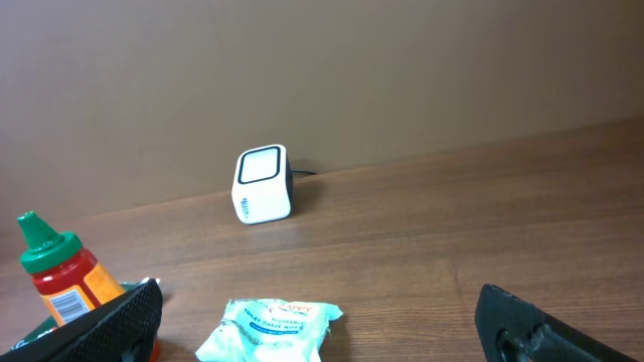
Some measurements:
Say whether the bottle is less than 350 millimeters from the pincer tips. Yes
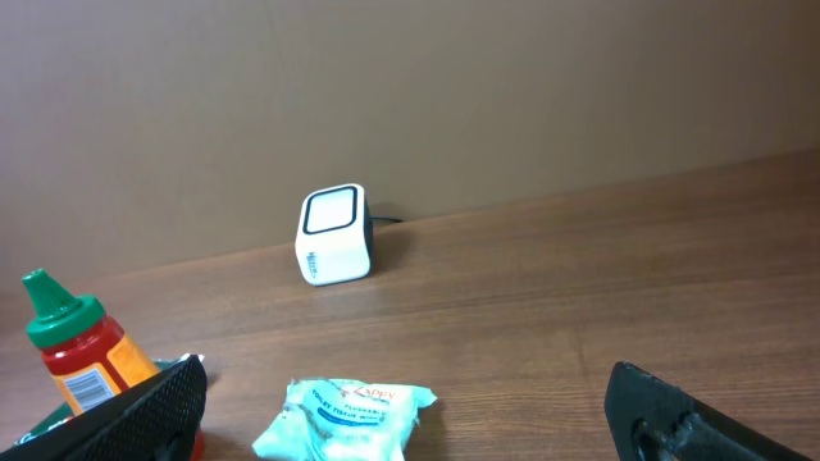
Say whether the bottle is less than 200 millimeters from the pincer tips. No
